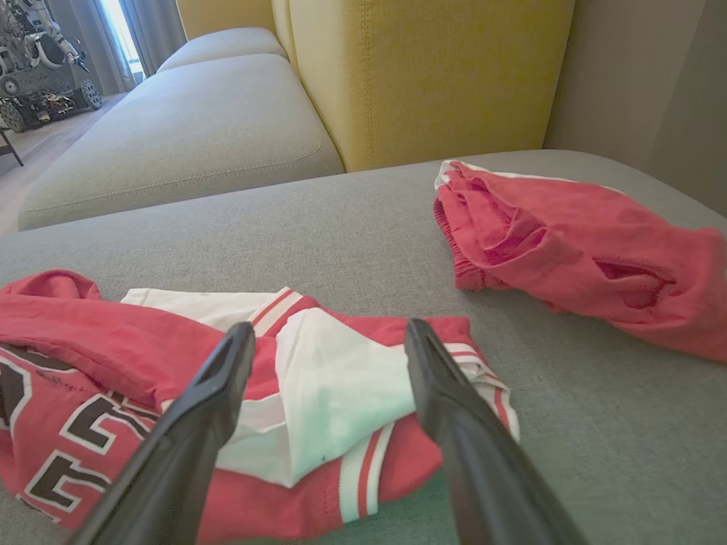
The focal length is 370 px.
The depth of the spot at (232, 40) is 1875 millimetres.
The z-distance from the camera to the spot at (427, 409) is 84 millimetres.
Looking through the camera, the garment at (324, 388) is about 157 millimetres away.
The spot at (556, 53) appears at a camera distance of 552 millimetres.
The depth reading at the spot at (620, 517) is 155 millimetres.
